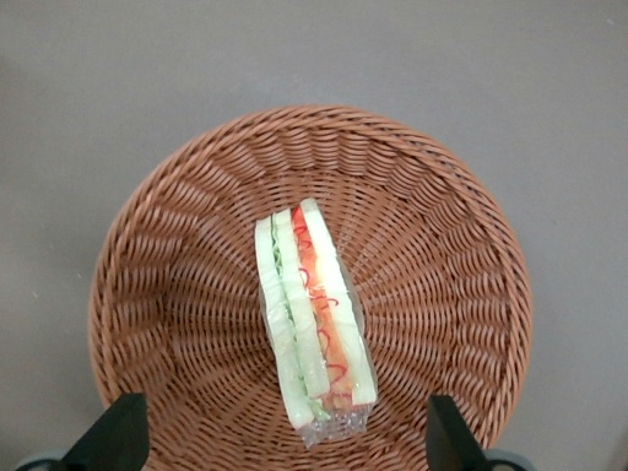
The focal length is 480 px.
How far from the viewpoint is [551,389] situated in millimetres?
376

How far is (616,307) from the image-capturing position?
37.5cm

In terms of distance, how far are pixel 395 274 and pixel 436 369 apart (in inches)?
3.16

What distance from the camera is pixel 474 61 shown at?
363mm

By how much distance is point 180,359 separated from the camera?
1.166 feet

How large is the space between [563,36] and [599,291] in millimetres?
202

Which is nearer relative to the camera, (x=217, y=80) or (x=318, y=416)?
(x=318, y=416)

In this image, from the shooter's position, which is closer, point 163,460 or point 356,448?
point 163,460

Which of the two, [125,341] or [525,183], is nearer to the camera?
[125,341]

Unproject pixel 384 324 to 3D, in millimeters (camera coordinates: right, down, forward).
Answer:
(53, 67, 352)

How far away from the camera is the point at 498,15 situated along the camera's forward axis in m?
0.362

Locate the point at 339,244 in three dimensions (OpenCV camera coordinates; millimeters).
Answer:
(19, 7, 347)

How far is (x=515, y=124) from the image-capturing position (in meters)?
0.366

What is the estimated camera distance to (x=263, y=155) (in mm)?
326

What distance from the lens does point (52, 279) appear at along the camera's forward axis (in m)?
0.360

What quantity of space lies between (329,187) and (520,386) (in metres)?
0.192

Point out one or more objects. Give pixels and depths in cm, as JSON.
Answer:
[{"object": "sandwich", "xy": [313, 318], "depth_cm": 26.8}, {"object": "basket", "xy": [176, 318], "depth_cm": 35.3}]

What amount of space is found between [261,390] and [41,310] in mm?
177
